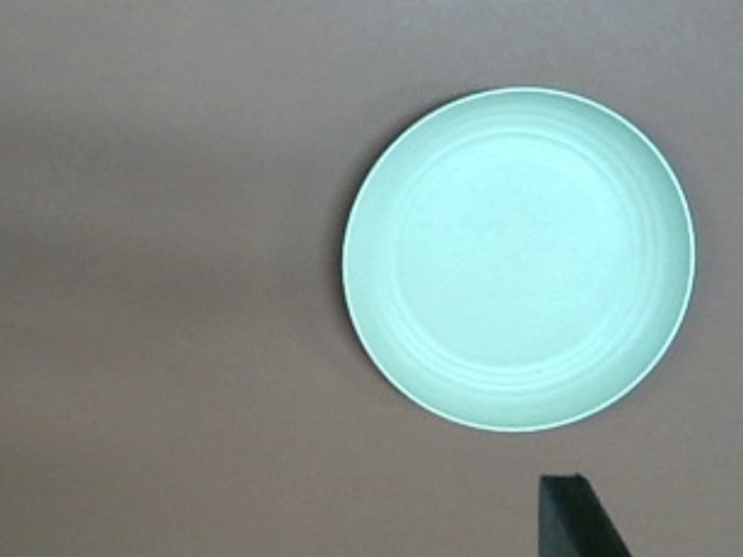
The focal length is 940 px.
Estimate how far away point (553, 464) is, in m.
0.630
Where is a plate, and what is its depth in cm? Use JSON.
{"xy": [517, 242], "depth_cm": 60.8}
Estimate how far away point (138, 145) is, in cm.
60.6
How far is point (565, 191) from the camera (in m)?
0.604
